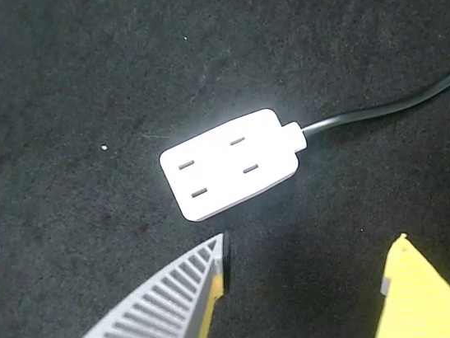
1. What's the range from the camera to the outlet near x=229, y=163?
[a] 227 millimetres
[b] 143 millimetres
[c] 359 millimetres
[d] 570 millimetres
b
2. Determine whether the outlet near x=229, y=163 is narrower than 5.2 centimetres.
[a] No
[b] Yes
b
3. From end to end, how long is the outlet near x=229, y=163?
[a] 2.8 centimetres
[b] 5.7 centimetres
b
